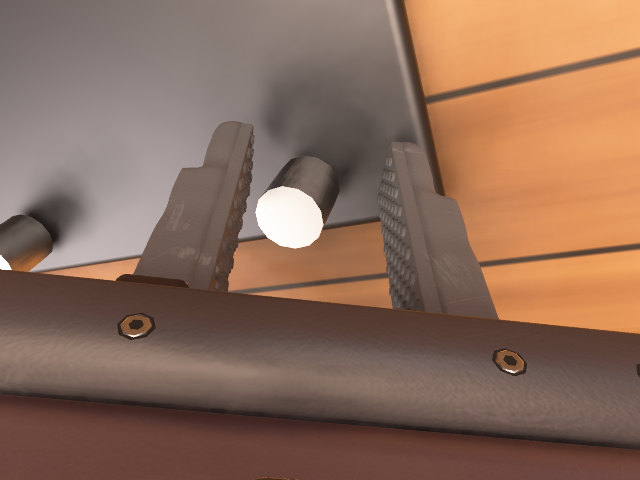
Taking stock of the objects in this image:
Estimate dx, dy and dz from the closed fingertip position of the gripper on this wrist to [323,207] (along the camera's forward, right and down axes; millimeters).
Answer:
(-10, 2, 14)

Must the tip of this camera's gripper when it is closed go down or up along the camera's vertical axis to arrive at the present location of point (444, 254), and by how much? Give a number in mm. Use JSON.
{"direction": "down", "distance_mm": 26}

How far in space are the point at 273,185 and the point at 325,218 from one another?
1.7cm

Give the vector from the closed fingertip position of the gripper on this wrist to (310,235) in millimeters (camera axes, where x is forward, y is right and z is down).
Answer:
(-8, -2, 22)

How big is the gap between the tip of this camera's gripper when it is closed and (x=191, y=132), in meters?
0.045

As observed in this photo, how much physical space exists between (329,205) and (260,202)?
2.0 centimetres

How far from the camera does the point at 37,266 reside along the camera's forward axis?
0.742ft

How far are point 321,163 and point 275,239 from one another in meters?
0.028

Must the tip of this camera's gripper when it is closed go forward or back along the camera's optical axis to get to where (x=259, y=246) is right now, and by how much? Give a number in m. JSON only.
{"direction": "forward", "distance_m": 0.042}

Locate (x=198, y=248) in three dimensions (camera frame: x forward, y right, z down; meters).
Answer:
(0.105, -0.024, 0.002)

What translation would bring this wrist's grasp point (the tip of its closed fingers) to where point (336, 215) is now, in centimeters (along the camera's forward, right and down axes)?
(1.6, 0.6, 1.5)

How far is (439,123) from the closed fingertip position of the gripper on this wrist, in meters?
0.039

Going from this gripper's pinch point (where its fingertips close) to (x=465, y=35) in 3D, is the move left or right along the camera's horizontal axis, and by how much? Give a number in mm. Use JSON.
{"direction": "right", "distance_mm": 41}

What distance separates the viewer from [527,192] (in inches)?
6.62

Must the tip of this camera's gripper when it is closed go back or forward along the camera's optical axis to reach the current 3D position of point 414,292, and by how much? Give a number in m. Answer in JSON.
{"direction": "back", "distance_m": 0.054}

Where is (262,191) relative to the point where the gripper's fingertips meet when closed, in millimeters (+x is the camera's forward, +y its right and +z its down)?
(18, -19, 7)

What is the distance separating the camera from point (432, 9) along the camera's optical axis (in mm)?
148

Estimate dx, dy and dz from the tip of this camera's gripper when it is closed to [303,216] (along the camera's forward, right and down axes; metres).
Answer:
(-0.010, -0.004, 0.017)

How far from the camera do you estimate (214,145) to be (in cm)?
14.1

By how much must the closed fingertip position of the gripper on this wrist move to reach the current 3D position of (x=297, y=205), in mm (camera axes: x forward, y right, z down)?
(-12, -6, 14)
